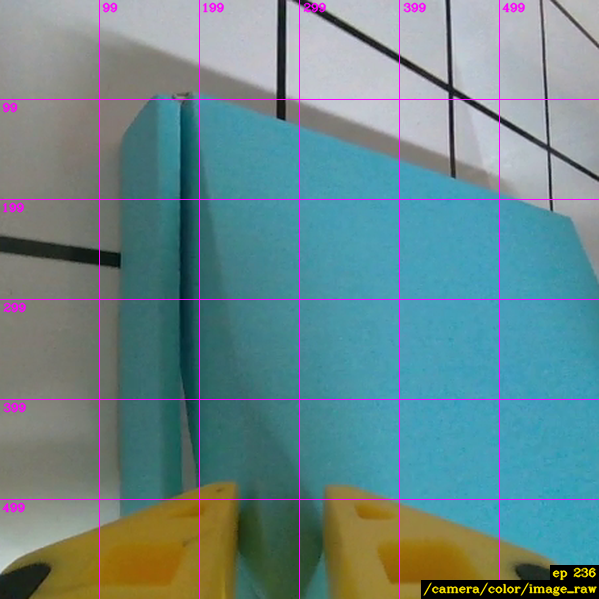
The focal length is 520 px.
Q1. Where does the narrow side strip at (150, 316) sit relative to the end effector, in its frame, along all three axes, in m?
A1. left by 0.03, up by 0.02, forward by 0.03

